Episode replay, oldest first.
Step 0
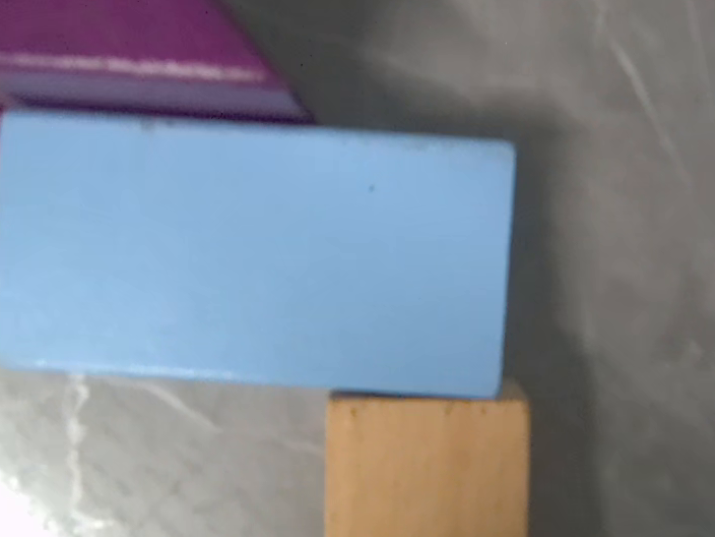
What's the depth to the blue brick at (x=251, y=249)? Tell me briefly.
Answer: 2.9 inches or so.
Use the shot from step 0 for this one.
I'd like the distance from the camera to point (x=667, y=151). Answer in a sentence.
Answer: The depth is 3.4 inches.
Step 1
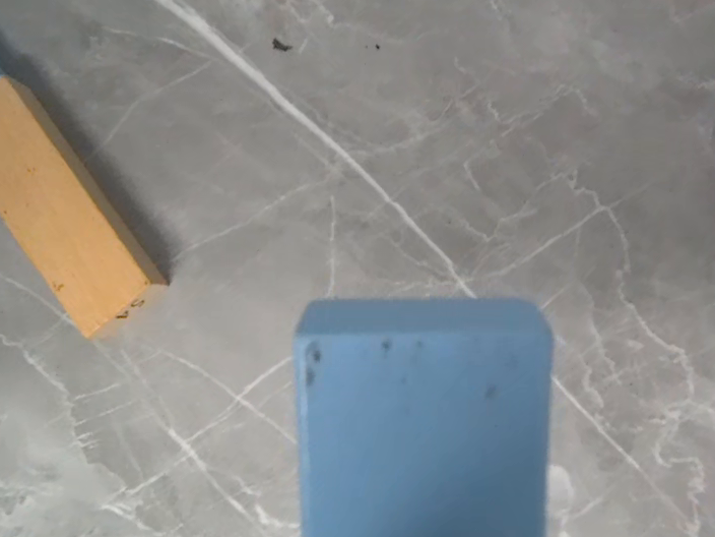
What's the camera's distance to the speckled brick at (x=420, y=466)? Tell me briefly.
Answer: 3.0 inches, roughly.
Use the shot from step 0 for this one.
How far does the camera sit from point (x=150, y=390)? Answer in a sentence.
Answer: It's roughly 3.6 inches from the lens.
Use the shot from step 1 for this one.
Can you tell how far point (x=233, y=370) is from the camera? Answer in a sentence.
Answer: I'd estimate 8.4 inches.
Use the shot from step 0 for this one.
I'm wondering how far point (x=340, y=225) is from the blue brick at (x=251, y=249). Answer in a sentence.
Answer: It comes to 0.4 inches.
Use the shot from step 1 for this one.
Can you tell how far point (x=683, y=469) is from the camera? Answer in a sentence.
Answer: I'd estimate 7.8 inches.
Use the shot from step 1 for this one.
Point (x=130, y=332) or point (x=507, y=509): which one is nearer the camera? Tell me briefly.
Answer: Point (x=507, y=509), I think.
